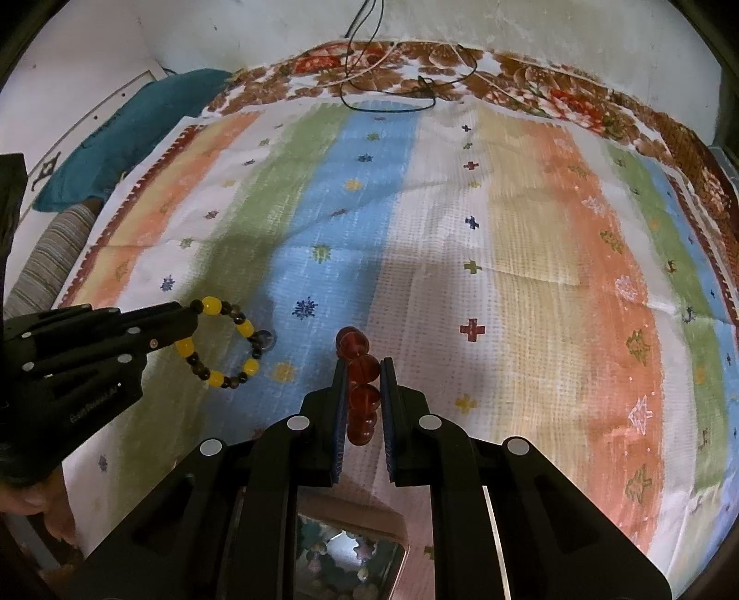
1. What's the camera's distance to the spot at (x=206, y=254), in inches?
Around 11.3 inches
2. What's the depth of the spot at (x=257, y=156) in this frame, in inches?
Around 15.2 inches
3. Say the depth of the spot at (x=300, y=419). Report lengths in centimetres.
Around 7.7 centimetres
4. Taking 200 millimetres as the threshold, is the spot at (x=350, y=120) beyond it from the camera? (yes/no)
Yes
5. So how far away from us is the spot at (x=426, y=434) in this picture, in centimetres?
Around 7.2 centimetres
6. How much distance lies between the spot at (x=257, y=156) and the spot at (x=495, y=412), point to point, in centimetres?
Around 45.8 centimetres
